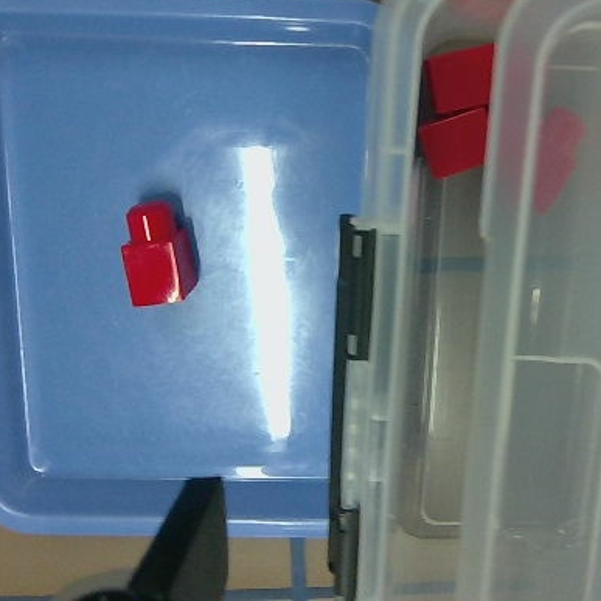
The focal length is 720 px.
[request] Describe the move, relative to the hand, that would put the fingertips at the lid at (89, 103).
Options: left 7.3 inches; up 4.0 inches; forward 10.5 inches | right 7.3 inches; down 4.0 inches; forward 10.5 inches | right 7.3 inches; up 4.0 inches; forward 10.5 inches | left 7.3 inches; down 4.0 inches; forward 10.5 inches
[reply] left 7.3 inches; up 4.0 inches; forward 10.5 inches
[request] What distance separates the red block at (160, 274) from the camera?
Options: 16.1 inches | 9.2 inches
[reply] 16.1 inches
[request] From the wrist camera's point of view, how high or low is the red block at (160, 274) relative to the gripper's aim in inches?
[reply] Up 0.2 inches
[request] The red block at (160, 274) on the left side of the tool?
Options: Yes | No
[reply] Yes
